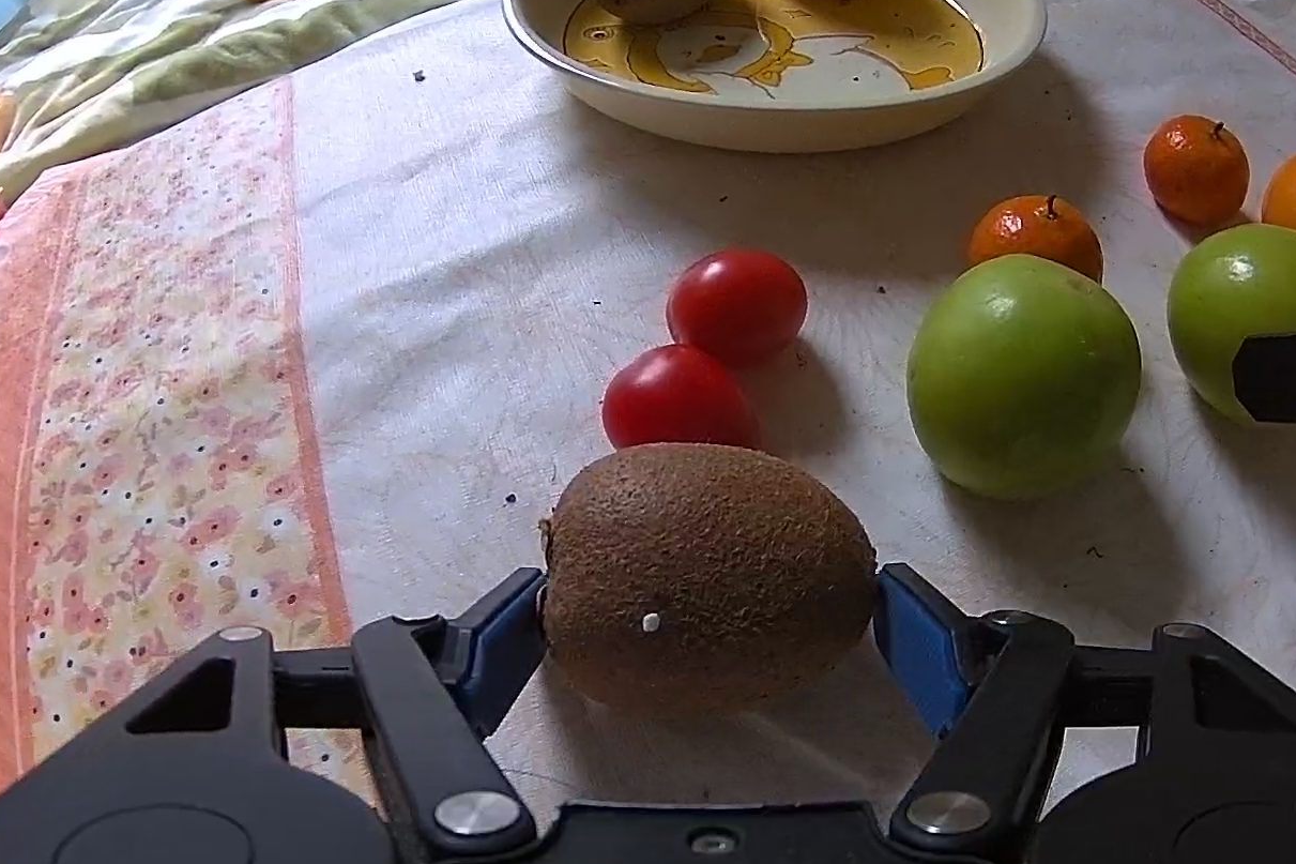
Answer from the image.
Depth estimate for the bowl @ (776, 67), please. 26.4 cm
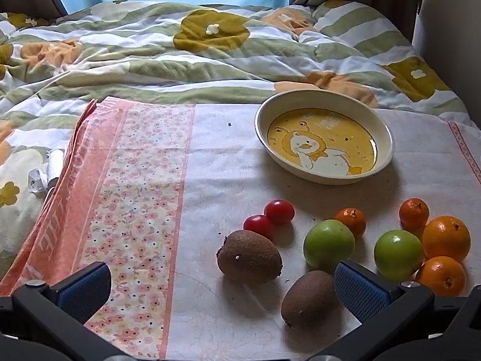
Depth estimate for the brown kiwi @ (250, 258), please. 31.6 cm
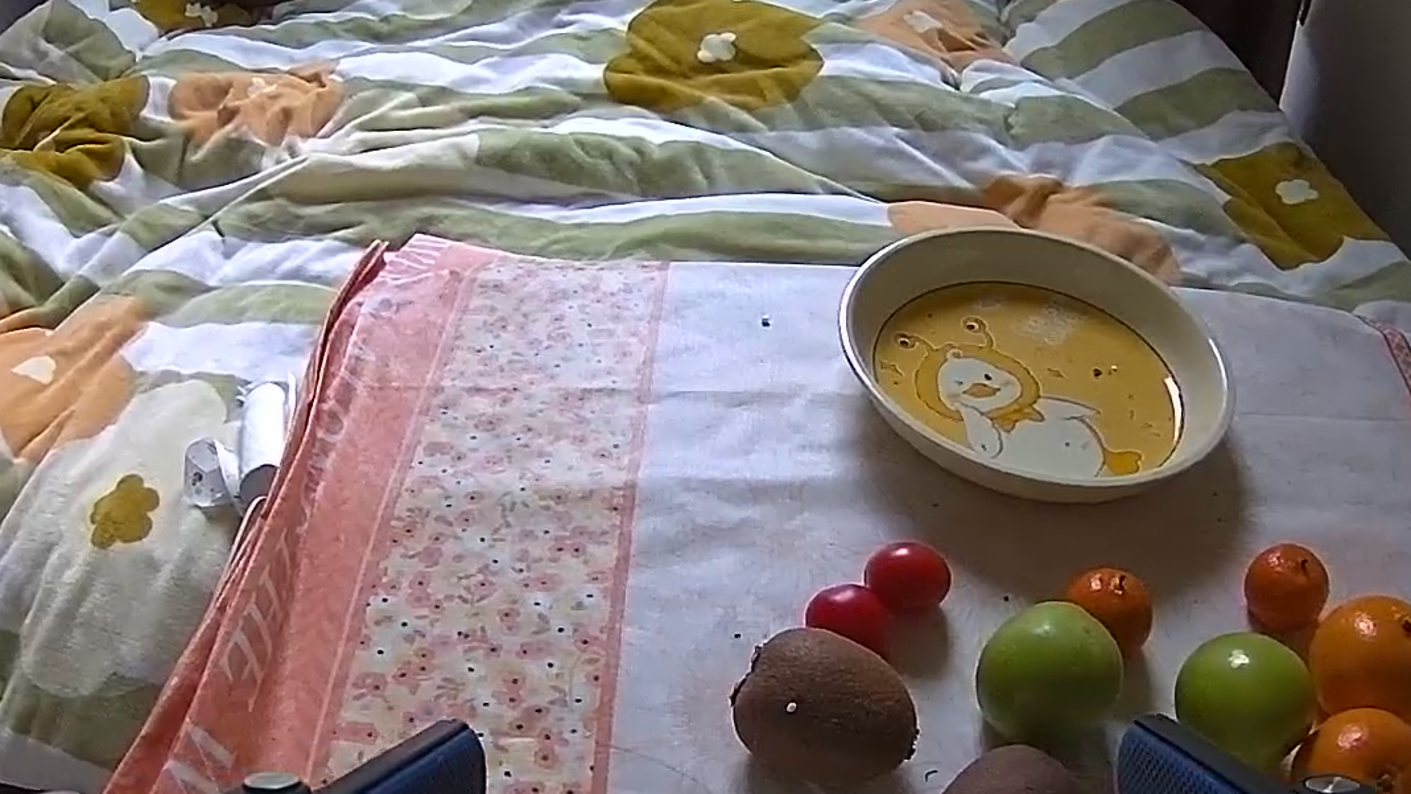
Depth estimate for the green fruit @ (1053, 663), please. 32.9 cm
